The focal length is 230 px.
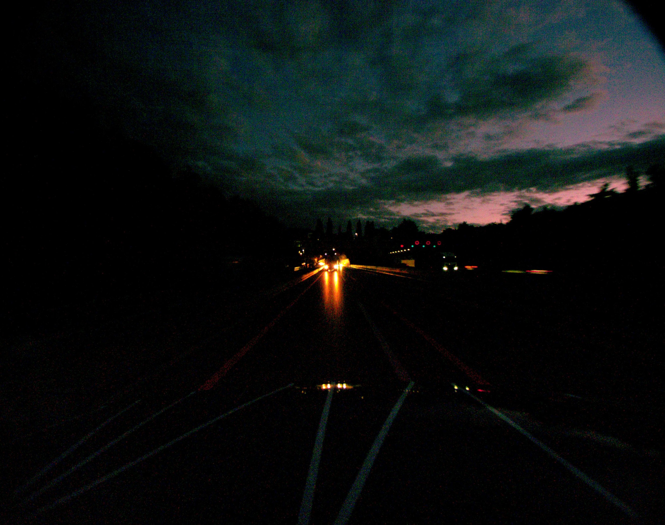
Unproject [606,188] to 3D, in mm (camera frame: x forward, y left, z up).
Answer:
(42278, -49312, 13938)

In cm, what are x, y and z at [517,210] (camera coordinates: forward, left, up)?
(5837, -4581, 1367)

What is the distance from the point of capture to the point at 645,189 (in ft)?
108

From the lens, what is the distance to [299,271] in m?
43.7

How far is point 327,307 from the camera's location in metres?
8.74

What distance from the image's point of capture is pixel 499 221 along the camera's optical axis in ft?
220

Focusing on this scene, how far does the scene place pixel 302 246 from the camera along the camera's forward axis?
7621cm

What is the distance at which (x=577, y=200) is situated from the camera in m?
48.5

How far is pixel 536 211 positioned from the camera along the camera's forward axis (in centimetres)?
5563

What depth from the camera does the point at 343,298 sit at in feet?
36.0

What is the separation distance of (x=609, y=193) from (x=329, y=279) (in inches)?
2066

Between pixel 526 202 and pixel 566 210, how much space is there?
7771mm

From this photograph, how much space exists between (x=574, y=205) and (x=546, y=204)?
4.36 meters

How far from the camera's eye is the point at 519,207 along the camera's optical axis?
57260 millimetres

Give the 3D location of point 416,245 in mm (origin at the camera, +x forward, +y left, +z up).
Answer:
(76149, -26895, 6312)
